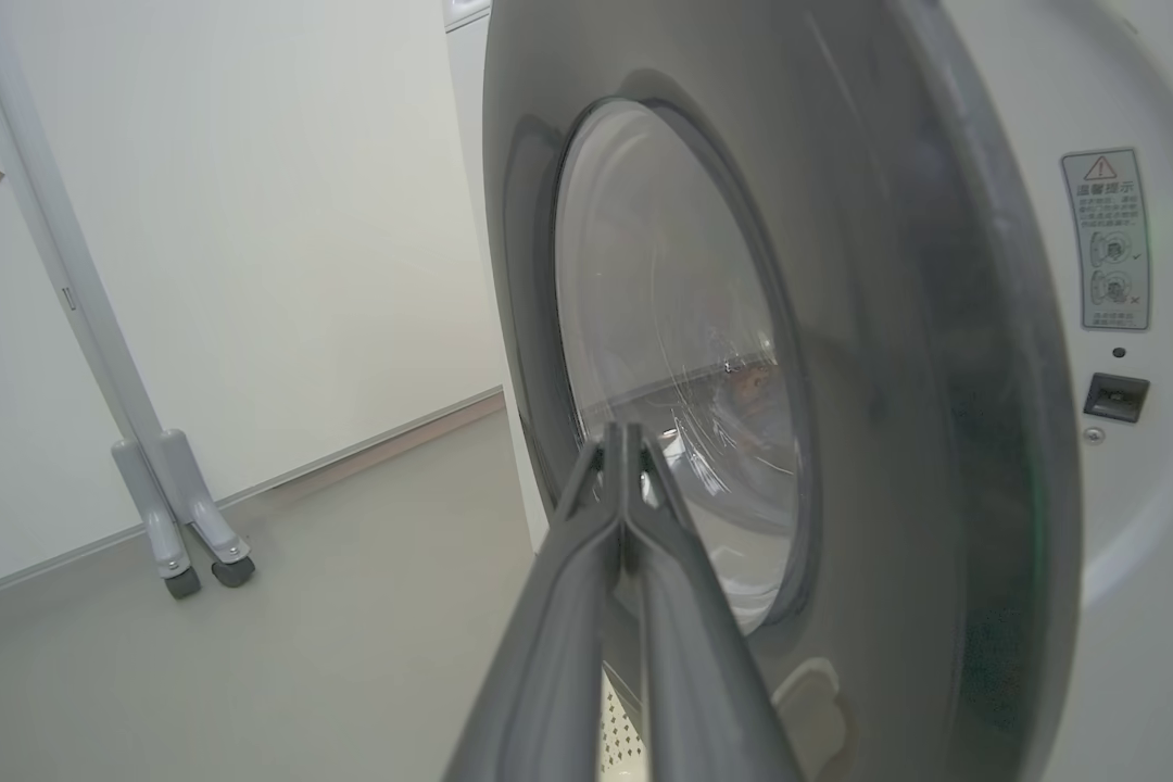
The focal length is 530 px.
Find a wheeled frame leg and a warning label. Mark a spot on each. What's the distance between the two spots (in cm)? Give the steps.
Wheeled frame leg: at (234, 568), depth ≈ 84.0 cm
Warning label: at (1102, 172), depth ≈ 21.4 cm
Gap in the image plane ≈ 88.6 cm
Depth gap = 84.0 − 21.4 = 62.6 cm
Distance = √(gap in the image plane² + depth gap²) = √(88.6² + 62.6²) = 108.5 cm
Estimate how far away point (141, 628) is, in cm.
78.0
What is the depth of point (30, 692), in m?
0.677
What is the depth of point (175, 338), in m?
0.905
